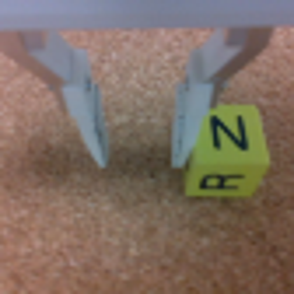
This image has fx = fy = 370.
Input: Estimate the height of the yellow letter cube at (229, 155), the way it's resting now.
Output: around 0.037 meters
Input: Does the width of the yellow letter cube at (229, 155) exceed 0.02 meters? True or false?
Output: true
